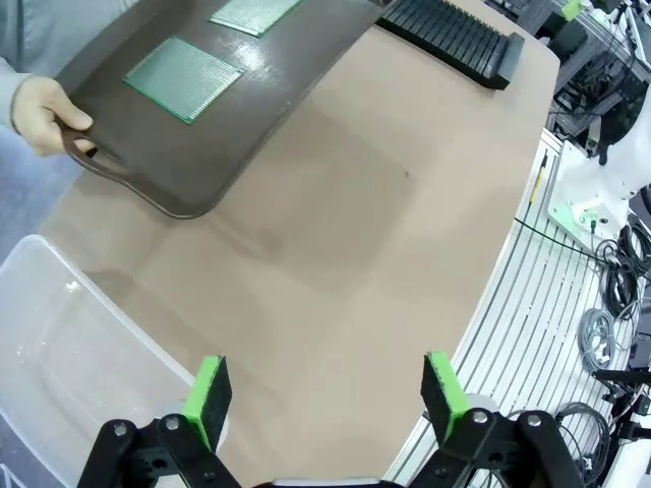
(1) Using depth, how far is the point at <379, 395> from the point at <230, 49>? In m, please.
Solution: 0.446
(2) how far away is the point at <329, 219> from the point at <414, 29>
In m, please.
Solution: 0.413
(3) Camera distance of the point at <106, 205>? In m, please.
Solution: 0.450
